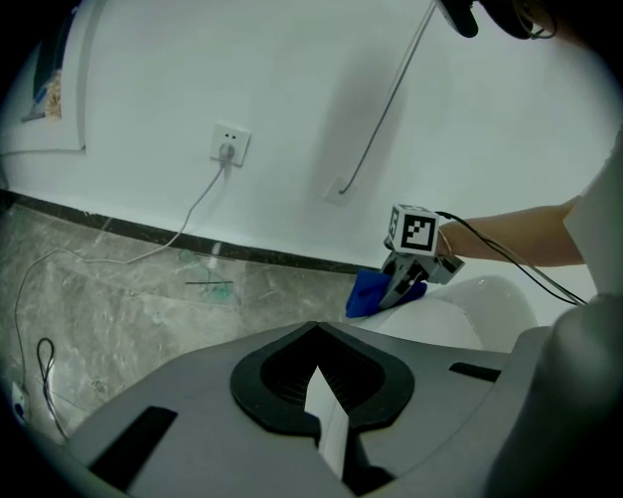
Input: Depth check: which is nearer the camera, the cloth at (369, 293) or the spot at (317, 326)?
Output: The spot at (317, 326).
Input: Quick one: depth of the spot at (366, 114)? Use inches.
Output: 11.5 inches.
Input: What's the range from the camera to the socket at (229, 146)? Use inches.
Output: 11.8 inches.
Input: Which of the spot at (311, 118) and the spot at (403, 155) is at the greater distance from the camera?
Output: The spot at (403, 155).
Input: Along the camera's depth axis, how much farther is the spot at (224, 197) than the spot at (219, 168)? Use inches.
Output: 2.5 inches.
